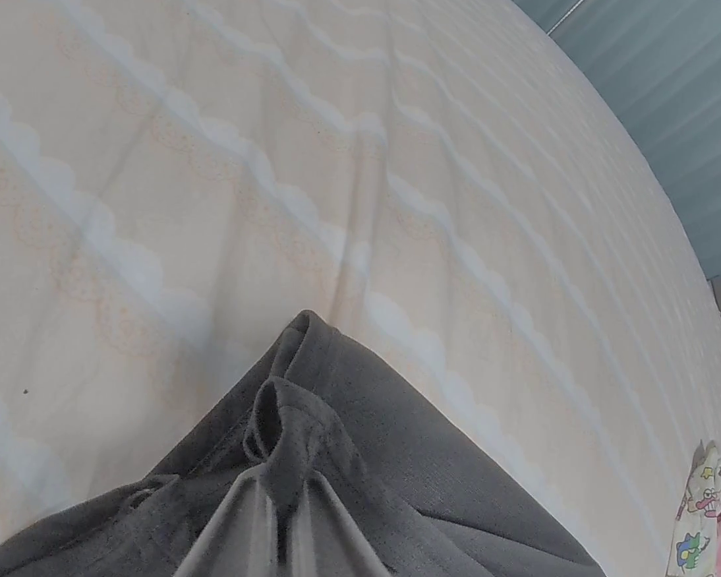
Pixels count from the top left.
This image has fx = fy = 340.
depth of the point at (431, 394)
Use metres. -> Somewhere near 0.160 metres.
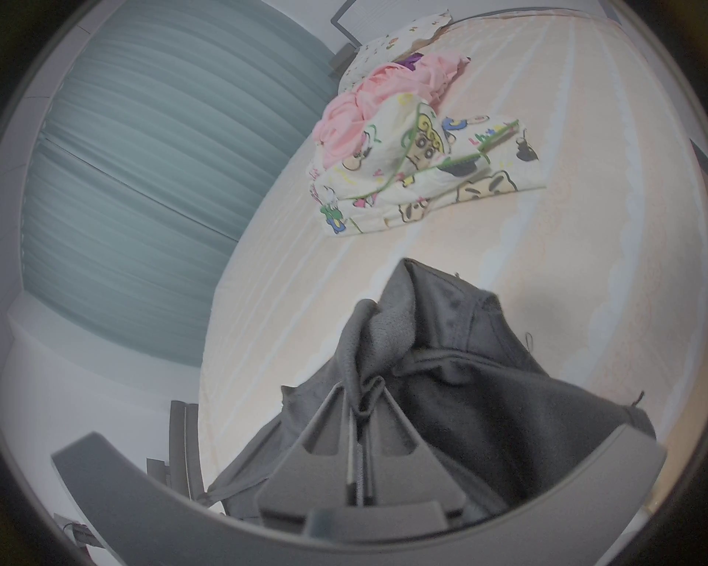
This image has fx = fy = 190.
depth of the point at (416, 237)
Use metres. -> Somewhere near 0.160 metres.
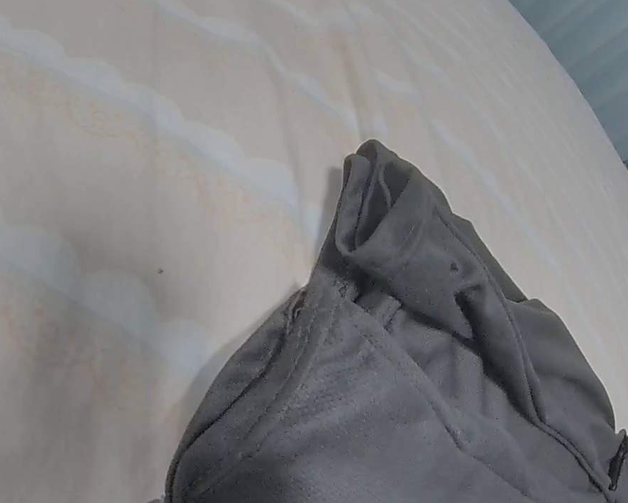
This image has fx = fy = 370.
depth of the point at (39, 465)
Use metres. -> Somewhere near 0.065 metres.
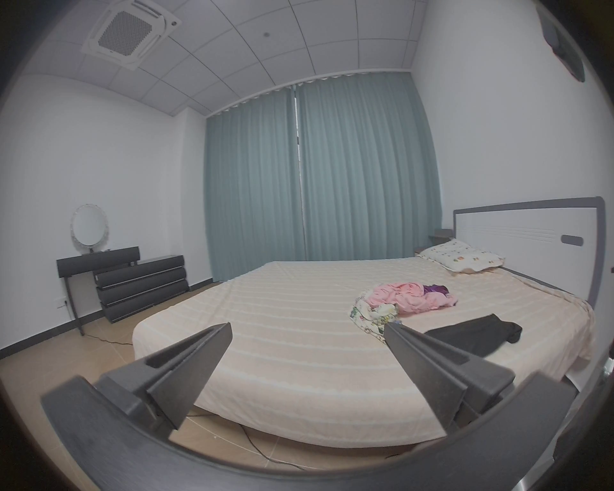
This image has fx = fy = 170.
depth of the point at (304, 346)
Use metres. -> Somewhere near 0.460 metres.
